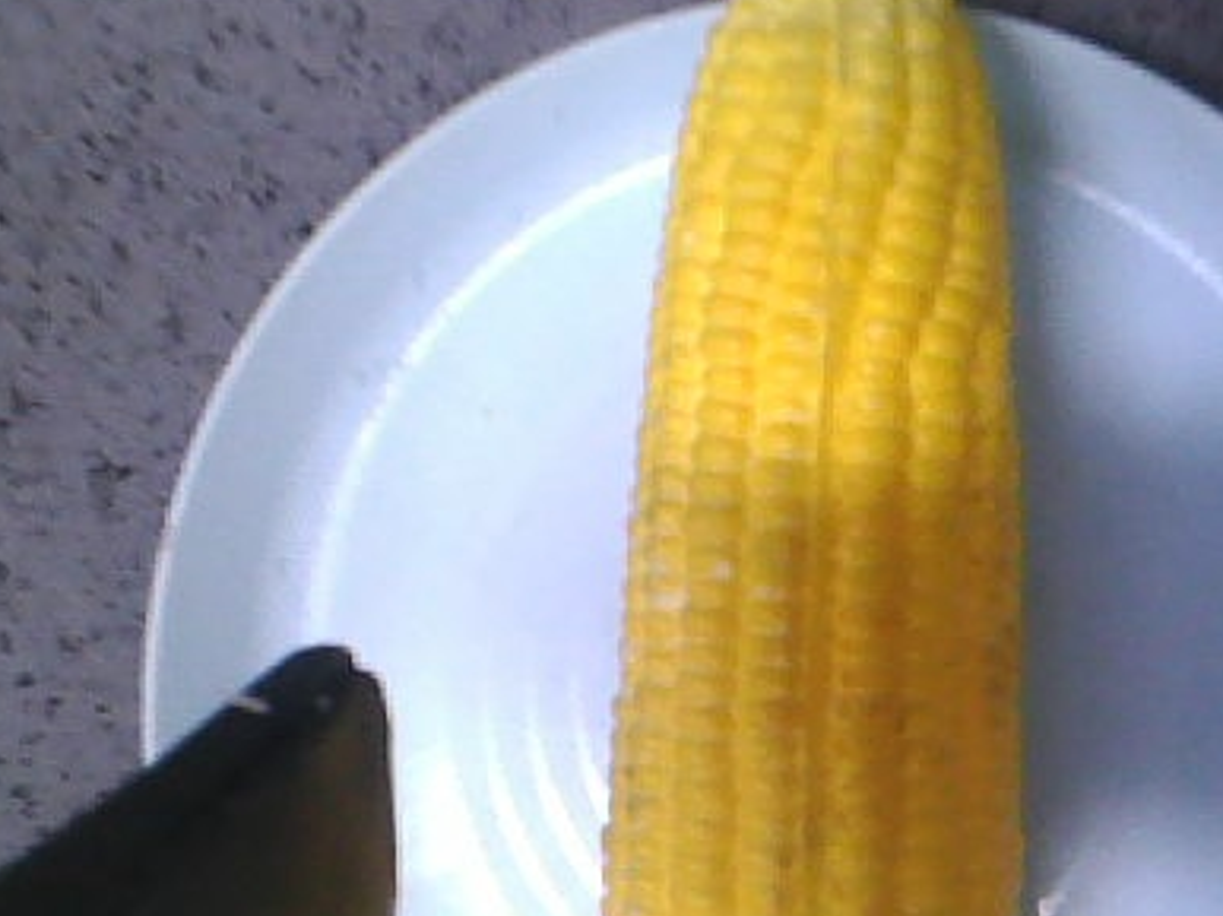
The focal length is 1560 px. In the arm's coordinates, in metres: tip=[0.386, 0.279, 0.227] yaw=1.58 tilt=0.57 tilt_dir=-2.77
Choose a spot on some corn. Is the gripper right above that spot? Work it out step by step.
Corn: at (812, 847)
Going straight down, the gripper lands at: (995, 692)
Gap right in the image ≈ -0.019 m
Gap up in the image ≈ -0.016 m
Image right, in the arm's axes = (cos(yaw), sin(yaw)) = (cos(1.58), sin(1.58)) = (-0.009, 1.000)
Image up, in the arm's axes = (-sin(yaw), cos(yaw)) = (-1.000, -0.009)
Move = gap right × image right + gap up × image up = -0.019 × (-0.009, 1.000) + (-0.016) × (-1.000, -0.009) = (0.016, -0.019) m
Goal = tip + move = (0.386, 0.279) + (0.016, -0.019) = (0.402, 0.260) m
Length of the move = √(0.016² + (-0.019)²) = 0.025 m
Lined up (within 0.02 m)? 0.025 ≥ 0.02, so no
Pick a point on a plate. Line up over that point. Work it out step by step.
Plate: at (403, 492)
Going straight down, the gripper lands at: (995, 692)
Gap right in the image ≈ -0.091 m
Gap up in the image ≈ 0.027 m
Image right, in the arm's axes = (cos(yaw), sin(yaw)) = (cos(1.58), sin(1.58)) = (-0.009, 1.000)
Image up, in the arm's axes = (-sin(yaw), cos(yaw)) = (-1.000, -0.009)
Move = gap right × image right + gap up × image up = -0.091 × (-0.009, 1.000) + 0.027 × (-1.000, -0.009) = (-0.026, -0.091) m
Goal = tip + move = (0.386, 0.279) + (-0.026, -0.091) = (0.360, 0.188) m
Length of the move = √((-0.026)² + (-0.091)²) = 0.095 m
Already lined up (within 0.02 m)? 0.095 ≥ 0.02, so no
